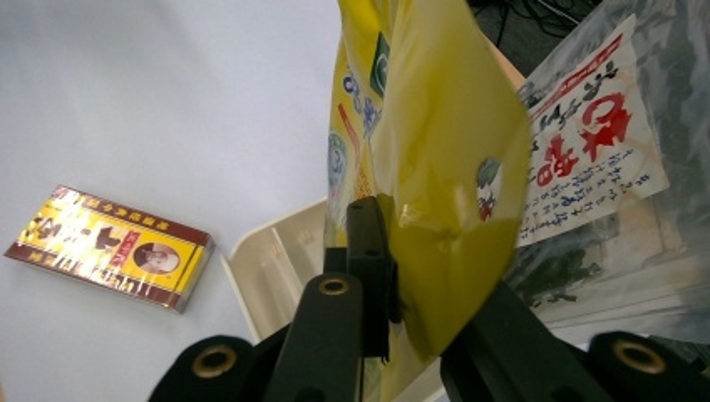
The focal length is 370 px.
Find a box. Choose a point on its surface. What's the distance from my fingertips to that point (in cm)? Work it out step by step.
Where the fingertips would meet: pixel (383, 222), depth ≈ 11.2 cm
Box: pixel (94, 240), depth ≈ 25.9 cm
Ahead = object depth - fingertip depth = 25.9 - 11.2 = 14.7 cm
Right of the fingertips ≈ -19.5 cm
Down from the fingertips ≈ 2.2 cm
Total distance = √(ahead² + right² + down²) = √(14.7² + (-19.5)² + 2.2²) = 24.5 cm
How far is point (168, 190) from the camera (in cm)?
30.9
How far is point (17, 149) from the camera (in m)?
0.302
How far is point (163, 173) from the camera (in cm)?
31.5
